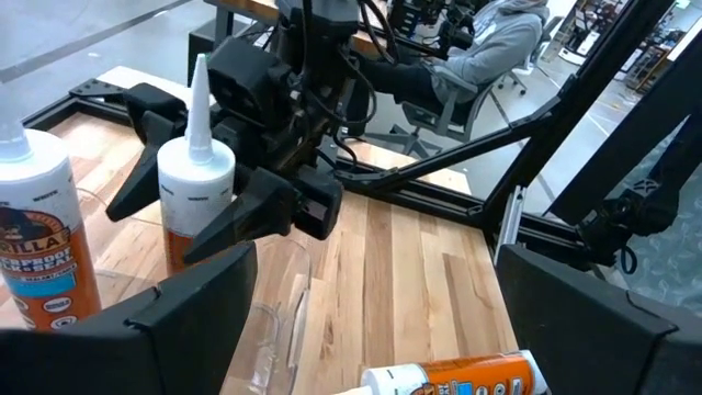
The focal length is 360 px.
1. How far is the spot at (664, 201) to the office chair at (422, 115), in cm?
163.9 centimetres
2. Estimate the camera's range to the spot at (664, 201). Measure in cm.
63.5 centimetres
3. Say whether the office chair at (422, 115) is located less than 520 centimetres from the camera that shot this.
Yes
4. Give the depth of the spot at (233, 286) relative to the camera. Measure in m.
0.088 metres
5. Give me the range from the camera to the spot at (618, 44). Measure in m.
0.458 metres
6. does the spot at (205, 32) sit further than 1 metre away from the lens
Yes
